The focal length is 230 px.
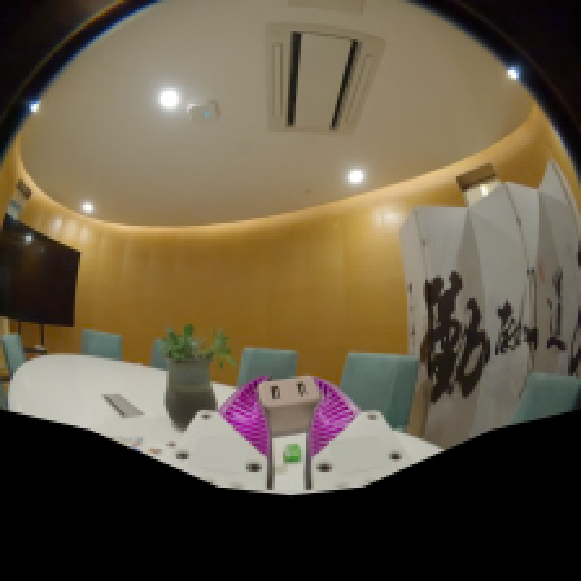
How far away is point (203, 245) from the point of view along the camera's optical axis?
339.4cm

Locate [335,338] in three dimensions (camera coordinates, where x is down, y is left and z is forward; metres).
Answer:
(0.568, -0.526, 2.577)

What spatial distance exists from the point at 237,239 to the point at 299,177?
1.515 m

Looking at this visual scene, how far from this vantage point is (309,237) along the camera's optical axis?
9.535 ft

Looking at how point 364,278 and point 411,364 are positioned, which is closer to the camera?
point 411,364

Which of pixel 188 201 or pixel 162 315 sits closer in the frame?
pixel 188 201

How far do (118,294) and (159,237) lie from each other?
3.876 ft

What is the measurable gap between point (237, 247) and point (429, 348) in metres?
2.937

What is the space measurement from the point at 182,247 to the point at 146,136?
2.172m

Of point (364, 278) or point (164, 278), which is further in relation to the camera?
point (164, 278)

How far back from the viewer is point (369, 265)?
2.479 m

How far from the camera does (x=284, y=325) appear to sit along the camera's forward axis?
290.9 cm

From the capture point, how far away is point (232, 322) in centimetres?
320.7

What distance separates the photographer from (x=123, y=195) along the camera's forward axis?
210.4cm

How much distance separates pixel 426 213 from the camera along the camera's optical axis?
1150mm

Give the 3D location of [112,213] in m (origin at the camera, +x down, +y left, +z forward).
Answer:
(-1.137, 2.674, 2.450)

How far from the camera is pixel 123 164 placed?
1559mm

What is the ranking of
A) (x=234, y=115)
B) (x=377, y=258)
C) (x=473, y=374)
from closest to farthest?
1. (x=473, y=374)
2. (x=234, y=115)
3. (x=377, y=258)

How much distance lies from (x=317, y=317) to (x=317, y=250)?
0.845 m

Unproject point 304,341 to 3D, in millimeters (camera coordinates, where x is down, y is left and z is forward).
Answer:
(632, -172, 2752)

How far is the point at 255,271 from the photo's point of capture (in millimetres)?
3187

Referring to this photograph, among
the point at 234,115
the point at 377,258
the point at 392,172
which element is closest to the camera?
the point at 234,115

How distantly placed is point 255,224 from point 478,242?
9.587 feet
